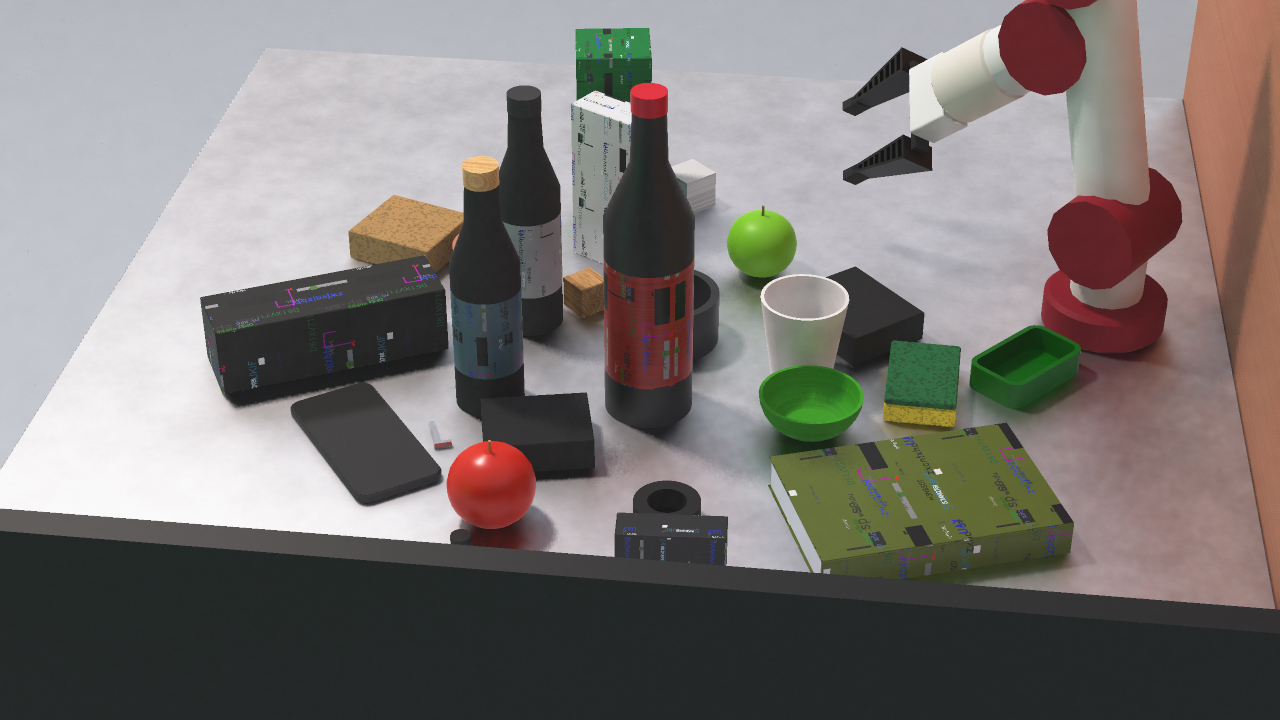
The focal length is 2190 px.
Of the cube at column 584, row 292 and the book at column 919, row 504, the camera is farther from the cube.
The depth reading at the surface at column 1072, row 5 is 6.0 feet.
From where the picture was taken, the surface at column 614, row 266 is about 5.9 feet away.
